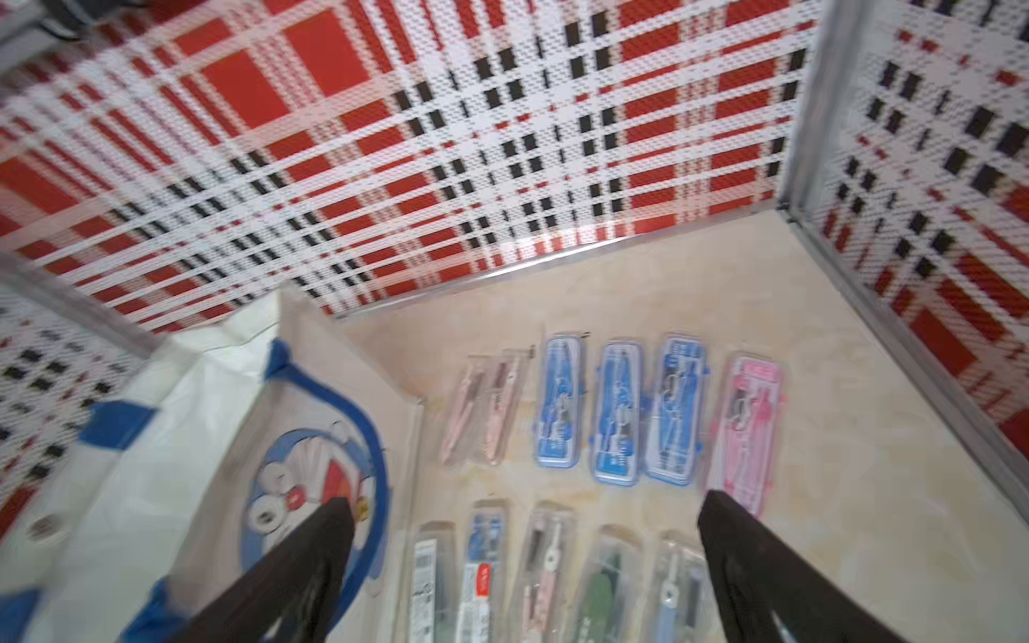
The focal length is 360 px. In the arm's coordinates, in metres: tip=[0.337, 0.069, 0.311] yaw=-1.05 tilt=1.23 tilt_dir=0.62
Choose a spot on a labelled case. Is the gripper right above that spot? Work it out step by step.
Labelled case: pixel (619, 371)
Going straight down, the gripper lands at: (615, 630)
Offset right in the picture ~ 0.048 m
Offset up in the picture ~ 0.226 m
Picture right, in the arm's axes = (cos(yaw), sin(yaw)) = (cos(-1.05), sin(-1.05)) = (0.498, -0.867)
Picture up, in the arm's axes = (-sin(yaw), cos(yaw)) = (0.867, 0.498)
Move = offset right * picture right + offset up * picture up = 0.048 * (0.498, -0.867) + 0.226 * (0.867, 0.498) = (0.220, 0.071) m
Target = tip + move = (0.337, 0.069) + (0.220, 0.071) = (0.557, 0.140) m
Distance to move = sqrt(0.220**2 + 0.071**2) = 0.231 m
Lined up (within 0.02 m)? 0.231 >= 0.02, so no
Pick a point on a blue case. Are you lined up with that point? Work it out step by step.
Blue case: pixel (559, 413)
Going straight down, the gripper lands at: (615, 630)
Offset right in the picture ~ -0.030 m
Offset up in the picture ~ 0.188 m
Picture right, in the arm's axes = (cos(yaw), sin(yaw)) = (cos(-1.05), sin(-1.05)) = (0.498, -0.867)
Picture up, in the arm's axes = (-sin(yaw), cos(yaw)) = (0.867, 0.498)
Move = offset right * picture right + offset up * picture up = -0.030 * (0.498, -0.867) + 0.188 * (0.867, 0.498) = (0.148, 0.120) m
Target = tip + move = (0.337, 0.069) + (0.148, 0.120) = (0.485, 0.189) m
Distance to move = sqrt(0.148**2 + 0.120**2) = 0.191 m
Lined up (within 0.02 m)? 0.191 >= 0.02, so no
